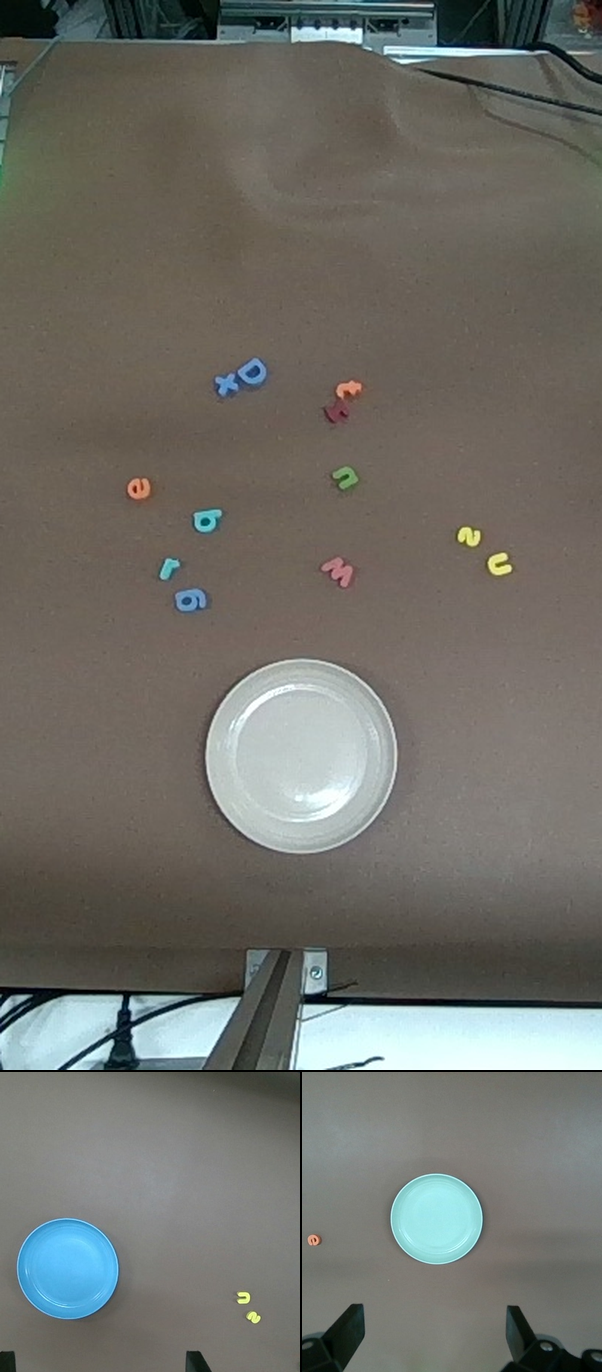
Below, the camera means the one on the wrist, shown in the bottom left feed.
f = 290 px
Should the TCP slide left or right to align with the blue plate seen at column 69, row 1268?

Left

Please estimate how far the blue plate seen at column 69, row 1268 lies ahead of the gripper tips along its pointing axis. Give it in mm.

415 mm

